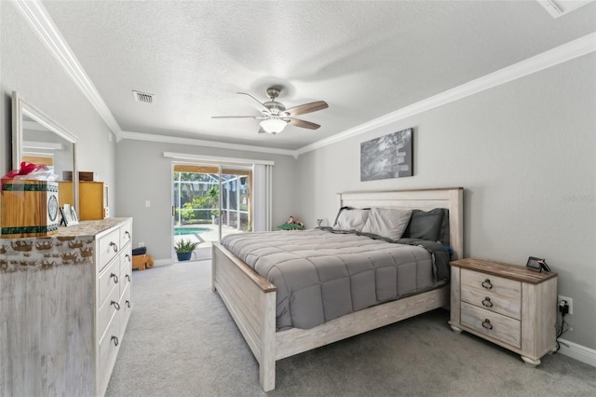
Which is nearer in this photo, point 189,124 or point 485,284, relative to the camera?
point 485,284

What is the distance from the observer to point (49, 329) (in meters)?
1.23

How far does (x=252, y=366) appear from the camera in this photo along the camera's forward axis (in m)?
1.81

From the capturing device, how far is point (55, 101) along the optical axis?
6.31ft

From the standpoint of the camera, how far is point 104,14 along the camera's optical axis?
1.64 metres

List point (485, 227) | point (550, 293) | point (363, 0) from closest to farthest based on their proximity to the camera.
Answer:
point (363, 0), point (550, 293), point (485, 227)

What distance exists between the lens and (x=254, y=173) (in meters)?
5.57

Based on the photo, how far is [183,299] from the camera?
10.0 ft

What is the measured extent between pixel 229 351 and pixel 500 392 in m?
1.90

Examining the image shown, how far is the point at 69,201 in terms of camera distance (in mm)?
2057

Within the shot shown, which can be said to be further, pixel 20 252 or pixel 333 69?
pixel 333 69

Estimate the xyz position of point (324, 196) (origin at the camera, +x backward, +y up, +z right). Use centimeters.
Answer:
(-497, 5, 53)

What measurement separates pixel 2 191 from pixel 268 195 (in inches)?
180

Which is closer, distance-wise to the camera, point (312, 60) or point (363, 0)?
point (363, 0)

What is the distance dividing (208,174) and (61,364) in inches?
173

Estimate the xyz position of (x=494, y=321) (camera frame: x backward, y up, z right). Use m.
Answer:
(-2.03, -1.01, 1.61)

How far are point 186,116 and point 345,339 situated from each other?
3433 mm

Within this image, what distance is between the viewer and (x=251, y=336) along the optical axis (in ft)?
6.12

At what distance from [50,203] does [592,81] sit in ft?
12.2

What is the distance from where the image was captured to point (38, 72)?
1664 mm

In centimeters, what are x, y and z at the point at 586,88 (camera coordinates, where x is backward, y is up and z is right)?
(-190, 85, 222)

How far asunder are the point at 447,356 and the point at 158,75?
357cm

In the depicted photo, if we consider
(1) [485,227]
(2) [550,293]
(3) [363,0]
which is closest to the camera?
(3) [363,0]
